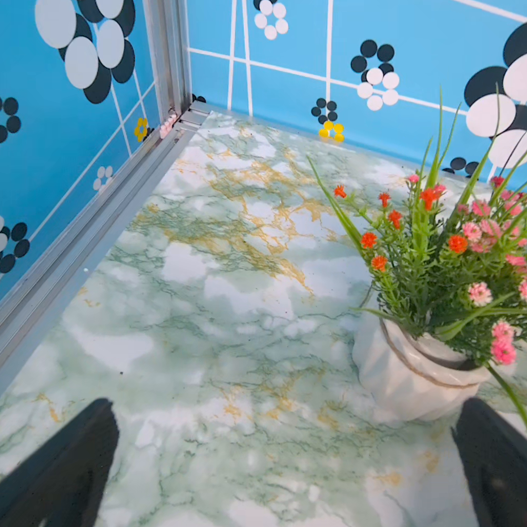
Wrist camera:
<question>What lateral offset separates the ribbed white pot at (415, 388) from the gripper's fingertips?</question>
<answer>9.0 cm to the right.</answer>
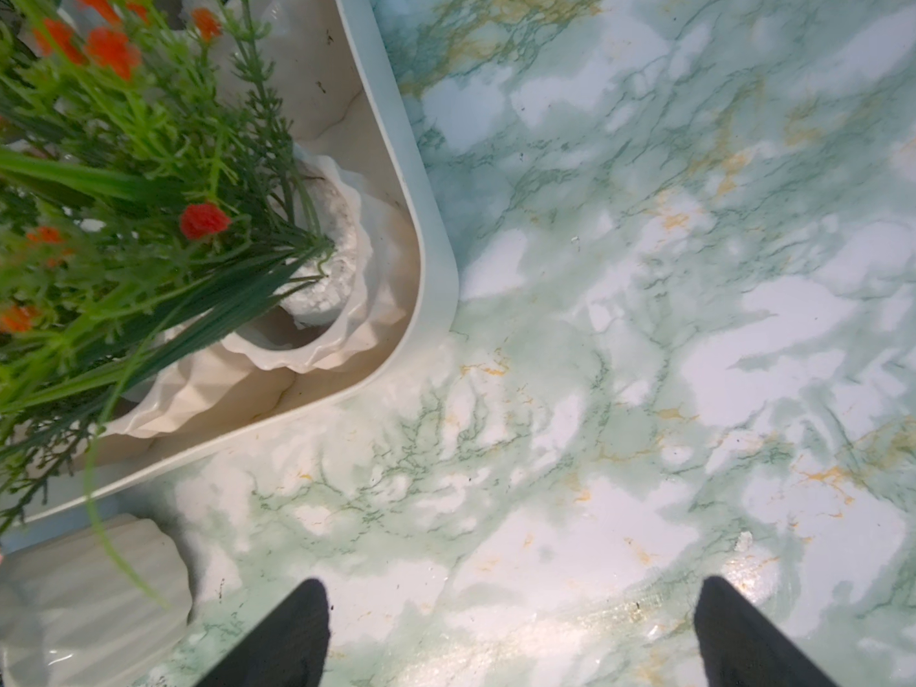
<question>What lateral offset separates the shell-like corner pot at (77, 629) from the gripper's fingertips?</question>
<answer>20.2 cm to the left.</answer>
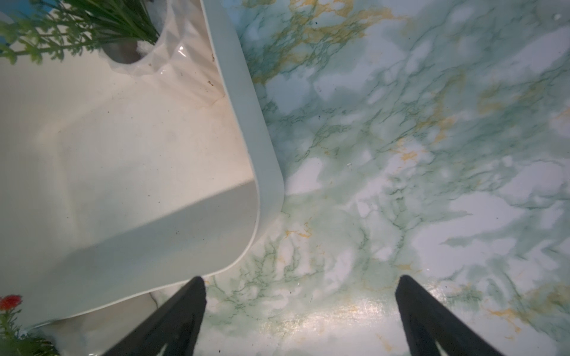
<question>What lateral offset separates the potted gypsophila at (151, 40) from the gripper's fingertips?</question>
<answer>11.6 cm to the left.</answer>
